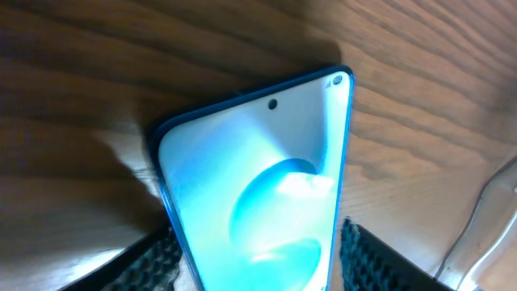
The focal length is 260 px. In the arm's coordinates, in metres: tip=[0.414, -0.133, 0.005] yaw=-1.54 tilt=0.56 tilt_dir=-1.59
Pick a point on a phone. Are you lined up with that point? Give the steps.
Phone: at (246, 153)
Where the gripper would land: (249, 228)
Error right in the image ≈ -0.001 m
Error up in the image ≈ 0.033 m
Image right, in the arm's axes = (cos(yaw), sin(yaw)) = (cos(-1.54), sin(-1.54)) = (0.031, -1.000)
Image up, in the arm's axes = (-sin(yaw), cos(yaw)) = (1.000, 0.031)
Move = error right × image right + error up × image up = -0.001 × (0.031, -1.000) + 0.033 × (1.000, 0.031) = (0.033, 0.002) m
Goal = tip + move = (0.414, -0.133) + (0.033, 0.002) = (0.447, -0.131) m
Distance to move = √(0.033² + 0.002²) = 0.033 m
Lined up (within 0.02 m)? 0.033 ≥ 0.02, so no
